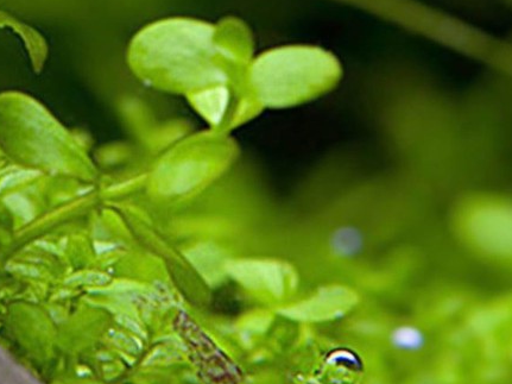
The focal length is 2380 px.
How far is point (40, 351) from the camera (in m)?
0.174
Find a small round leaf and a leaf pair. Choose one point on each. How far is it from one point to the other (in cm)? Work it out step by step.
Small round leaf: pixel (36, 137), depth ≈ 17.0 cm
Leaf pair: pixel (227, 69), depth ≈ 16.8 cm
Difference in the image plane ≈ 1.4 cm
Depth difference = 17.0 - 16.8 = 0.2 cm
Straight-line distance = √(difference in the image plane² + depth difference²) = √(1.4² + 0.2²) = 1.4 cm
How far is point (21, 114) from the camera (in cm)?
17.0
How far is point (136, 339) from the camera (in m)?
0.182
